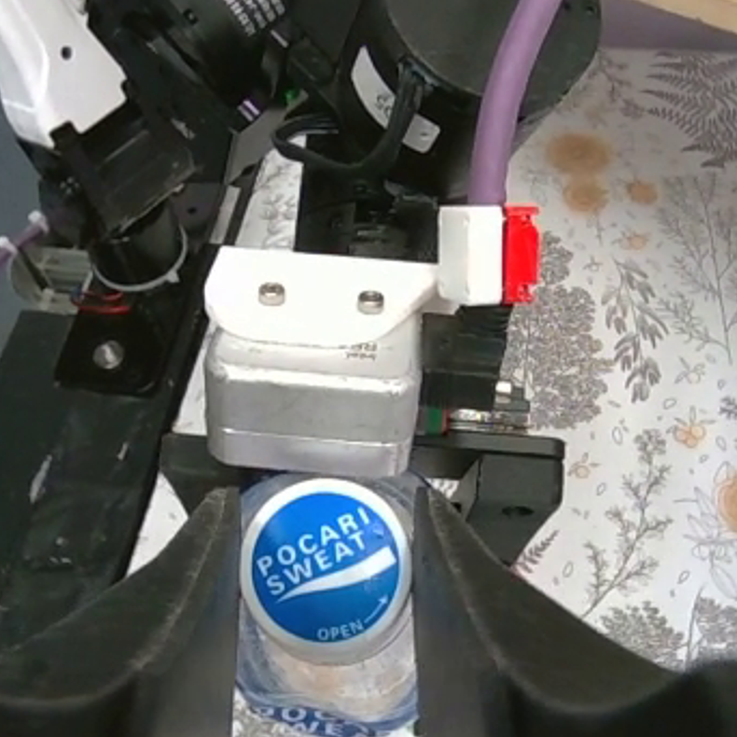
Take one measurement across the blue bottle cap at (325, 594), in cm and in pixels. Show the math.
Real size ≈ 3.0 cm
Edges: (325, 479), (325, 662)
Size in the image = 662 - 479 = 183 px
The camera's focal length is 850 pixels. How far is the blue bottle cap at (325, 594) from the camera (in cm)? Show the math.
Depth = focal length * real size / size in the image = 850 * 3.0 / 183 = 13.9 cm
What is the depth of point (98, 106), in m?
0.44
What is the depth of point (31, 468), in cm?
51.3
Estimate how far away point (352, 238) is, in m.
0.25
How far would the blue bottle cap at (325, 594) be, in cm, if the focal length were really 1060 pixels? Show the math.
Depth = focal length * real size / size in the image = 1060 * 3.0 / 183 = 17.4 cm
